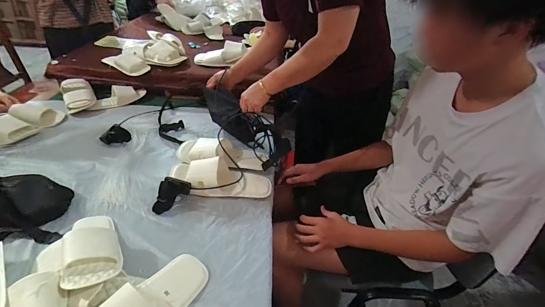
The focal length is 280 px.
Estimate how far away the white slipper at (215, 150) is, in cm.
87.5
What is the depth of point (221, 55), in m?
1.190
